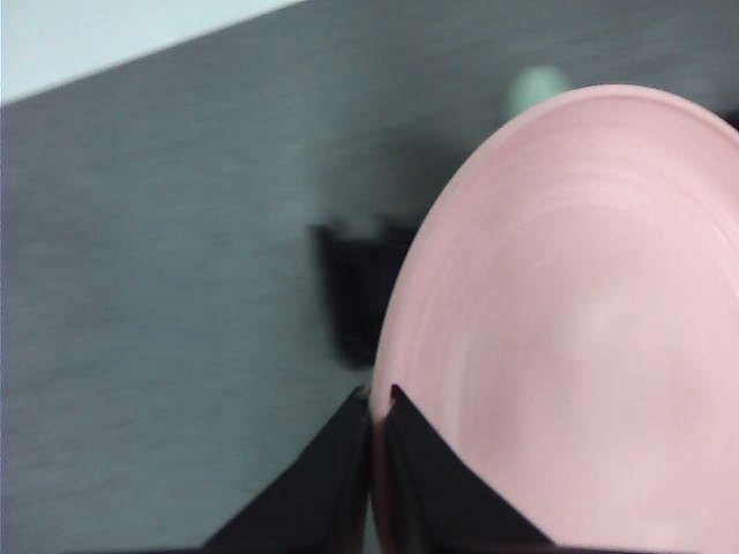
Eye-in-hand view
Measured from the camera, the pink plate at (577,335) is 14.5 cm away.
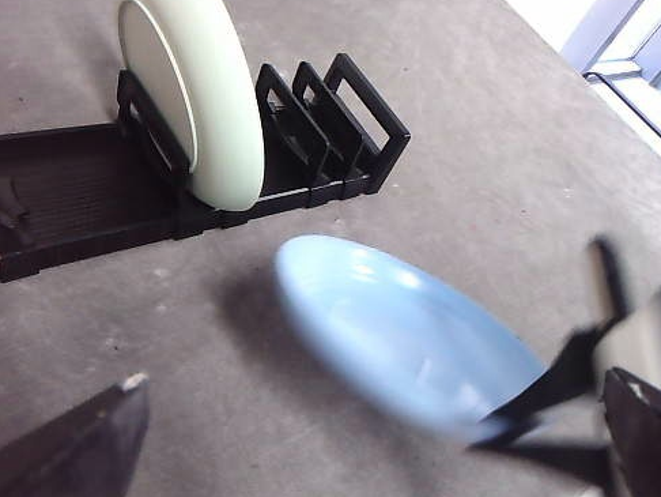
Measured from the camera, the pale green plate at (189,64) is 37.1 cm away.
